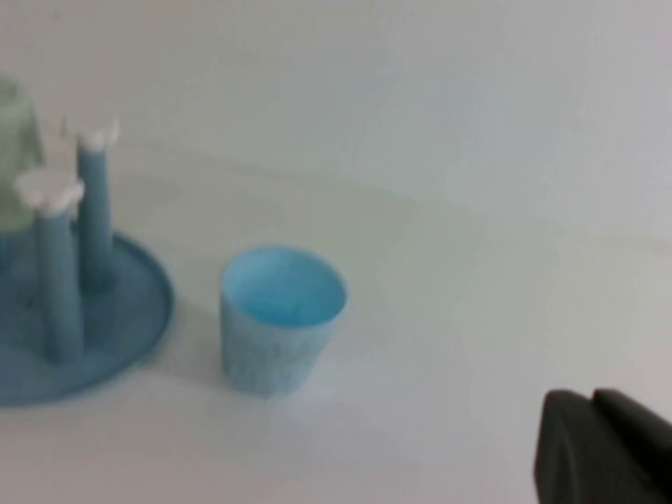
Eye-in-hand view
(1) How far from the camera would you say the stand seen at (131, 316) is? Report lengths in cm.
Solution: 44.8
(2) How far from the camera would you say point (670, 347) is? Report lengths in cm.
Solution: 56.3
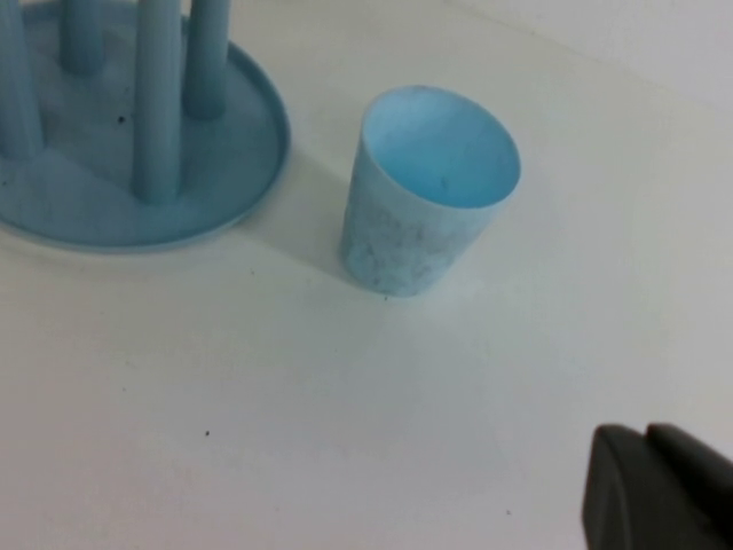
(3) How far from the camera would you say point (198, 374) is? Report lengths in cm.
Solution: 31.9
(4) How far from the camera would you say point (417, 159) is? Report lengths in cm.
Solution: 36.5
